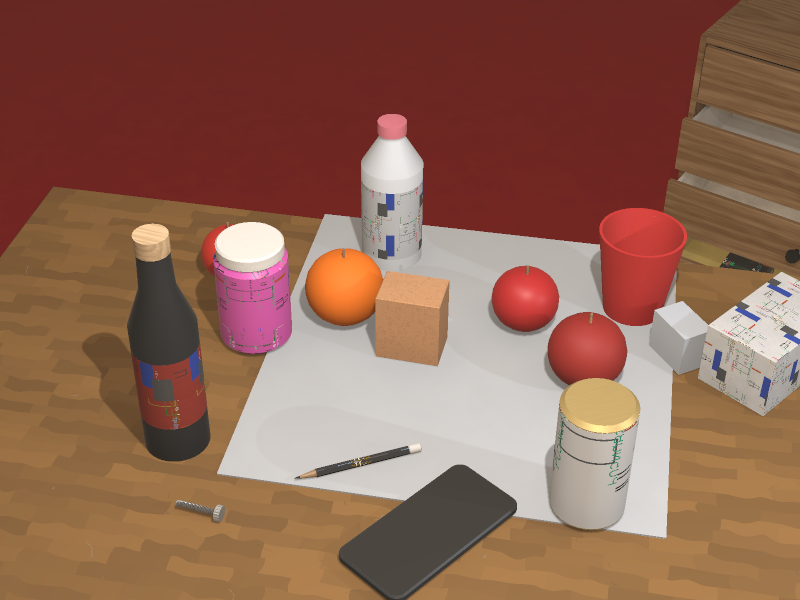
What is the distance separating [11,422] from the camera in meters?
1.233

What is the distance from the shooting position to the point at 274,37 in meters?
3.881

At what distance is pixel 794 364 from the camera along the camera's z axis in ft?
4.071

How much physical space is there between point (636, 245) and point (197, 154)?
7.090ft

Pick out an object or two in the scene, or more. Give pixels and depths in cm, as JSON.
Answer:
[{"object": "can", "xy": [593, 453], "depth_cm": 106.9}, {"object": "pencil", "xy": [362, 461], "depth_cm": 118.3}]

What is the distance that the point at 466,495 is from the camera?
3.770ft

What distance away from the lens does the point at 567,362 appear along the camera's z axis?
123.4 cm

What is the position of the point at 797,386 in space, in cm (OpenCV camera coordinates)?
(38.5, 8.4, 127.5)

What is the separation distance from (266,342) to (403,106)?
234.0 centimetres

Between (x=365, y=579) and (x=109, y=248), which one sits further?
(x=109, y=248)

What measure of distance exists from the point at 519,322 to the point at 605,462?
0.866ft

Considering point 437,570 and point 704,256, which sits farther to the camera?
point 704,256

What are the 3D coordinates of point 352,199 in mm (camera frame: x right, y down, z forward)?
(-116, -245, 3203)

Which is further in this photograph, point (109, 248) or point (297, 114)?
point (297, 114)

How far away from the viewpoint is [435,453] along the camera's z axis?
1201 millimetres

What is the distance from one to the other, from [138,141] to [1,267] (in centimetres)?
203.6

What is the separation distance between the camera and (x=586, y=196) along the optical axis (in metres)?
3.219

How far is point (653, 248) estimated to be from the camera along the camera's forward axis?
4.465 ft
